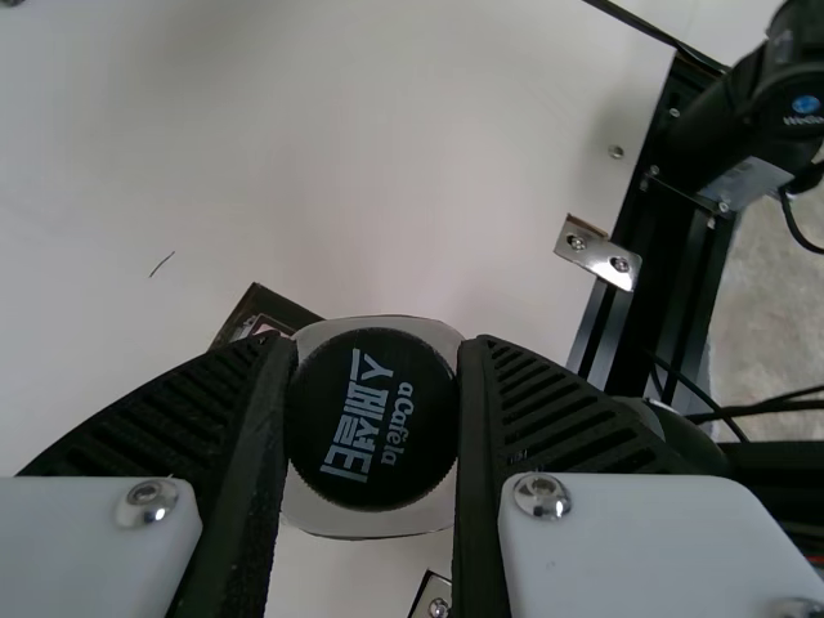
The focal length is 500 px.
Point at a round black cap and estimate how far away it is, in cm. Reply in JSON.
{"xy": [374, 395], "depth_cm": 10.8}
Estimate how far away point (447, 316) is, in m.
0.351
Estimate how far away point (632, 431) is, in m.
0.086
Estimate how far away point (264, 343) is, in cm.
11.9
